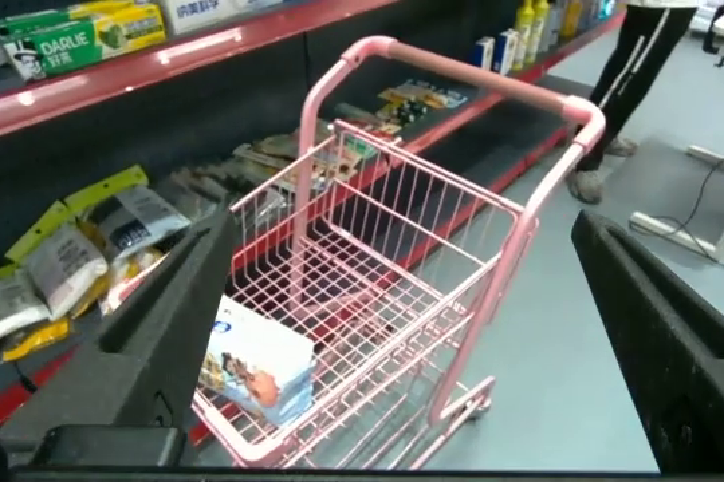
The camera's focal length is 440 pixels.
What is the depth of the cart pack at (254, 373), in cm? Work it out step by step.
True span ≈ 11.4 cm
Edge pixels: (239, 405), (280, 324)
Apparent span = sqrt((280 - 239)^2 + (405 - 324)^2) = 91 px
Distance from the camera = focal length * true span / apparent span = 440 * 11.4 / 91 = 55.1 cm
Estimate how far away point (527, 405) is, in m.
1.227
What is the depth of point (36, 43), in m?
0.525
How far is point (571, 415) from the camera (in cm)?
120.7
